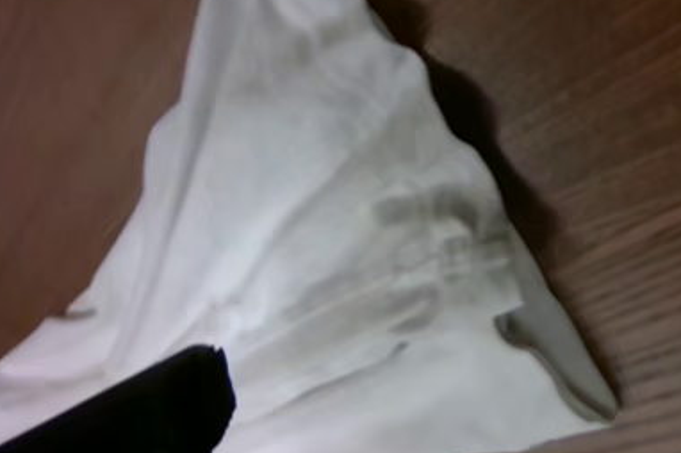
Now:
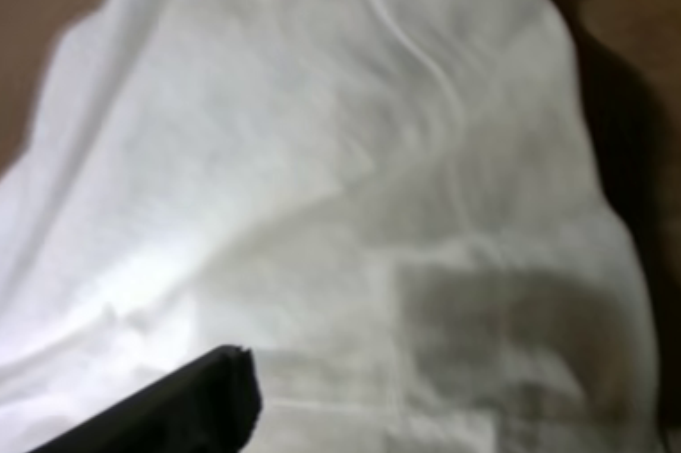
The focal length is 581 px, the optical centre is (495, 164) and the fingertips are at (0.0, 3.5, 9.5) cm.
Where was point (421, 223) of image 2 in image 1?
[379, 176]
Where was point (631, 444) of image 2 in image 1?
[499, 250]
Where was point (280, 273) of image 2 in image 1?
[312, 231]
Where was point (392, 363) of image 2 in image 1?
[382, 254]
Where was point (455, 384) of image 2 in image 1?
[417, 256]
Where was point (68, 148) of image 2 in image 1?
[173, 195]
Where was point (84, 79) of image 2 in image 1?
[177, 149]
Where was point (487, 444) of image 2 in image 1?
[436, 275]
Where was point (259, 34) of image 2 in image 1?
[272, 101]
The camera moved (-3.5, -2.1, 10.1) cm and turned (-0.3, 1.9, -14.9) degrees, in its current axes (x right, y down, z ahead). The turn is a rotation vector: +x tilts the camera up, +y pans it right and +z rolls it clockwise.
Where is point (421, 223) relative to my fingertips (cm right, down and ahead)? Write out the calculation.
Match in image 1: (379, 176)
Lens distortion: small
Without the rotation = (379, 176) rotated by (0.3, -1.9, 14.9) degrees = (360, 140)
Shift in y = 140 − 223 = -83 px
Pixels from centre = 140 − 164 = -24 px
Depth = (focal length × move down − pixels from centre × move ahead) / shift = (581 × (-2.1) − (-24) × 10.1) / (-83) = (-1220.1 − (-242.4)) / (-83) = -977.7 / (-83) = 11.8 cm
Right of the camera = (x − centre x) × depth / focal length = (421 − 495) × 11.8 / 581 = -1.5 cm
Down from the camera = (y − centre y) × depth / focal length = (223 − 164) × 11.8 / 581 = 1.2 cm
Offset = (right, down, depth) − fingertips = (-1.5, 1.2, 11.8) − (0.0, 3.5, 9.5) = (-1.5, -2.3, 2.3) cm
Would closing now pinch that exact spot? no
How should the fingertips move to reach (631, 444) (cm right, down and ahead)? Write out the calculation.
Match in image 1: (499, 250)
Lens distortion: small
Without the rotation = (499, 250) rotated by (0.3, -1.9, 14.9) degrees = (458, 243)
Shift in y = 243 − 444 = -201 px
Pixels from centre = 243 − 164 = 79 px
Depth = (focal length × move down − pixels from centre × move ahead) / shift = (581 × (-2.1) − 79 × 10.1) / (-201) = (-1220.1 − 797.9) / (-201) = -2018 / (-201) = 10.0 cm
Right of the camera = (x − centre x) × depth / focal length = (631 − 495) × 10.0 / 581 = 2.3 cm
Down from the camera = (y − centre y) × depth / focal length = (444 − 164) × 10.0 / 581 = 4.8 cm
Offset = (right, down, depth) − fingertips = (2.3, 4.8, 10.0) − (0.0, 3.5, 9.5) = (2.3, 1.3, 0.5) cm
Would closing now pinch that exact spot? maybe
